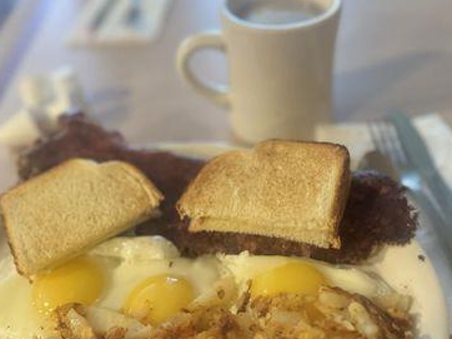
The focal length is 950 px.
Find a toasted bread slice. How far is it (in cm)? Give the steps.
Pixel: (272, 192)
Endpoints: (177, 202), (348, 187)
Span in the image = sqrt((348 - 177)**2 + (202 - 187)**2) = 172 px
Real span ~ 9.0 cm
Distance from the camera = focal length * real span / span in the image = 950 * 9.0 / 172 = 49.7 cm
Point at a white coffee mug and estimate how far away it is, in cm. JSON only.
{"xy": [272, 58], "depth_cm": 57.0}
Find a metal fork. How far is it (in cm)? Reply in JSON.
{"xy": [445, 235], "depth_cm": 52.0}
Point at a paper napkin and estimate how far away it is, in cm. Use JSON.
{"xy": [119, 6], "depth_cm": 83.2}
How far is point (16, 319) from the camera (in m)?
0.48
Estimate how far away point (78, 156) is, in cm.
55.7
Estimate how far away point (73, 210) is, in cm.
51.5
